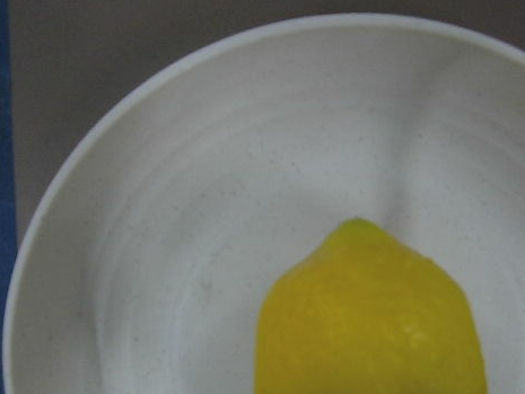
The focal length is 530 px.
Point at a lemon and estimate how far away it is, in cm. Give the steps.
Position in the image: (370, 391)
Edge pixels: (255, 375), (483, 375)
Span in the image = 483 − 255 = 228 px
Physical span ≈ 5.4 cm
Depth = focal length × physical span ÷ span in the image = 530 × 5.4 ÷ 228 = 12.6 cm
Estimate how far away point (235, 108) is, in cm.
14.9
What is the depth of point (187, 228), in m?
0.163
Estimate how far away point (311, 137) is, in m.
0.157
